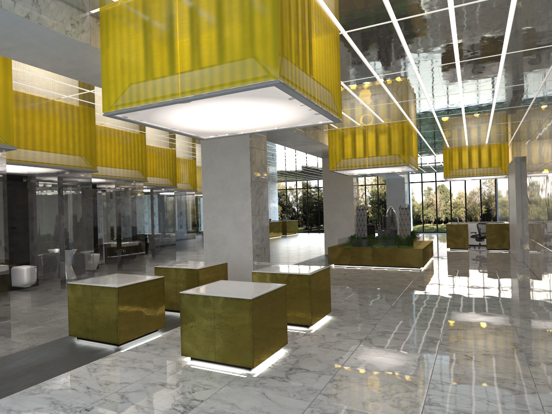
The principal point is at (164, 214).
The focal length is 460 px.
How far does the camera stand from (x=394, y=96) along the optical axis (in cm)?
1411

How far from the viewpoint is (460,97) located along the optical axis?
47.9 ft

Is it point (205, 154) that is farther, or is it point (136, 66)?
point (205, 154)

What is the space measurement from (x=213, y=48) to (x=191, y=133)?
3338 millimetres

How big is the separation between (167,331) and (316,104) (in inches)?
210

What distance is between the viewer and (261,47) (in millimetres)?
6135

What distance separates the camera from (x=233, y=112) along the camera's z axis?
7810 mm

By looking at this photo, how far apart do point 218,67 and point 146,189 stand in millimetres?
20287

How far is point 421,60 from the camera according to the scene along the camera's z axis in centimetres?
1074

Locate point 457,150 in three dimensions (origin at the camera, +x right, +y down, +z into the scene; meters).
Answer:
(16.78, -3.62, 26.32)

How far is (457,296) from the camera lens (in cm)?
1263

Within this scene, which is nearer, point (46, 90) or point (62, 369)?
point (62, 369)

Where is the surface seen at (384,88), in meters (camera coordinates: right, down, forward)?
(6.33, -3.60, 13.21)

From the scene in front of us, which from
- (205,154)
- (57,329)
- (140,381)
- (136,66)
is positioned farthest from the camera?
(205,154)

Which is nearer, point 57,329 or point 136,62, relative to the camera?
point 136,62

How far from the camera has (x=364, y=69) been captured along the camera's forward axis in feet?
37.2

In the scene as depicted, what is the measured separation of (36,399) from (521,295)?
42.8 feet

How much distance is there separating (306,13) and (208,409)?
595 centimetres

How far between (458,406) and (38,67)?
8600mm

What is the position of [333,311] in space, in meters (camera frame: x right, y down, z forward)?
(4.07, 2.36, 11.08)

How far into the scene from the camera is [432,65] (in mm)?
11167

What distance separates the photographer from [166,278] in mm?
11358

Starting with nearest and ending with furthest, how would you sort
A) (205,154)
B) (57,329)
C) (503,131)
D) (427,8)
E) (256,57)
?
1. (256,57)
2. (427,8)
3. (57,329)
4. (205,154)
5. (503,131)
